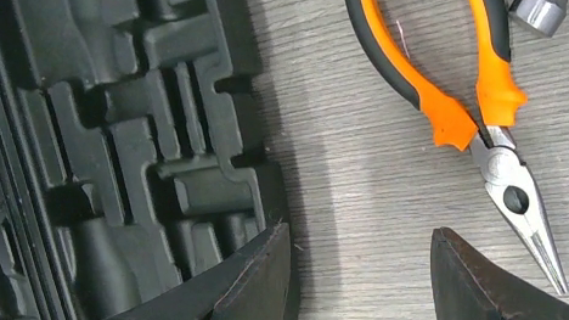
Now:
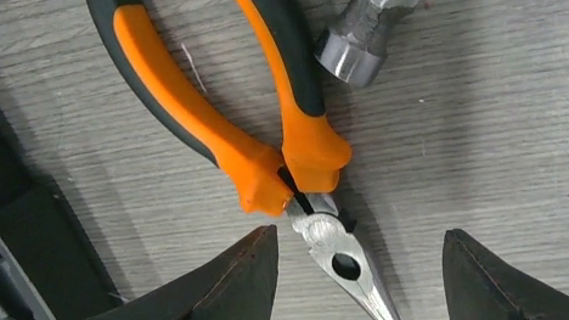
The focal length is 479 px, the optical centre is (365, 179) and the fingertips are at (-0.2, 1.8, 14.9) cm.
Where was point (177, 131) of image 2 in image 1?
[390, 76]
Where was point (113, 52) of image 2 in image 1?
[354, 16]
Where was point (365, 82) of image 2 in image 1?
[550, 29]
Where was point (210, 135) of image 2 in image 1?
[418, 77]
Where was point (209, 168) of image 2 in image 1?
[400, 122]
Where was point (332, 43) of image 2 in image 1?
out of view
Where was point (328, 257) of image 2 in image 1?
[501, 190]
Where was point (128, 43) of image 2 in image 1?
[369, 7]
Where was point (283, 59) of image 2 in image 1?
[487, 12]
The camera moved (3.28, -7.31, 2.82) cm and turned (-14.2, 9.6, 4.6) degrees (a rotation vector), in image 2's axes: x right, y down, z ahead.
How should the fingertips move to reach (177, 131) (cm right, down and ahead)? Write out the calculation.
Same point in image 1: (390, 76)
Lens distortion: small
With the camera's turn undone = (390, 76) rotated by (14.2, -9.6, -4.6) degrees = (293, -58)
Disparity in y = -58 - 131 = -189 px
Pixels from centre = -58 - 179 = -237 px
Depth = (focal length * move down - pixels from centre * move ahead) / disparity = (479 * (-7.31) - (-237) * 2.82) / (-189) = (-3501.49 - (-668.34)) / (-189) = -2833.15 / (-189) = 15.0 cm
Right of the camera = (x - centre x) * depth / focal length = (177 - 365) * 15.0 / 479 = -5.9 cm
Down from the camera = (y - centre y) * depth / focal length = (131 - 179) * 15.0 / 479 = -1.5 cm
From the fingertips = (right, down, depth) - fingertips = (-5.9, -1.5, 15.0) - (-0.2, 1.8, 14.9) = (-5.7, -3.3, 0.1) cm
Would the fingertips close on that exact spot? no
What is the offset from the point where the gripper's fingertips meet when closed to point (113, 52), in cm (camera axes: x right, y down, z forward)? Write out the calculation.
Same point in image 1: (354, 16)
Lens distortion: small
With the camera's turn undone = (354, 16) rotated by (14.2, -9.6, -4.6) degrees = (245, -133)
Disparity in y = -133 - 52 = -185 px
Pixels from centre = -133 - 179 = -312 px
Depth = (focal length * move down - pixels from centre * move ahead) / disparity = (479 * (-7.31) - (-312) * 2.82) / (-185) = (-3501.49 - (-879.84)) / (-185) = -2621.65 / (-185) = 14.2 cm
Right of the camera = (x - centre x) * depth / focal length = (113 - 365) * 14.2 / 479 = -7.5 cm
Down from the camera = (y - centre y) * depth / focal length = (52 - 179) * 14.2 / 479 = -3.8 cm
From the fingertips = (right, down, depth) - fingertips = (-7.5, -3.8, 14.2) - (-0.2, 1.8, 14.9) = (-7.3, -5.6, -0.7) cm
Would the fingertips close on that exact spot? no
